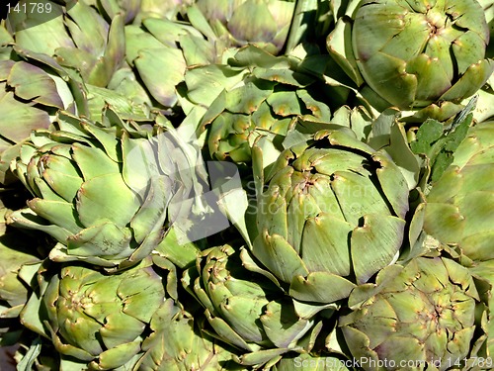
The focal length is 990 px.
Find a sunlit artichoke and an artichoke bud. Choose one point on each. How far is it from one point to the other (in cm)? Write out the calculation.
Sunlit artichoke: at (331, 217), depth ≈ 57.0 cm
Artichoke bud: at (106, 192), depth ≈ 61.1 cm
Gap in the image plane ≈ 13.6 cm
Depth gap = 61.1 - 57.0 = 4.1 cm
Total distance = √(gap in the image plane² + depth gap²) = √(13.6² + 4.1²) = 14.2 cm
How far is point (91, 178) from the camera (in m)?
0.612
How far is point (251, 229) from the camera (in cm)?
61.3
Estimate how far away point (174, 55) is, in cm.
70.9
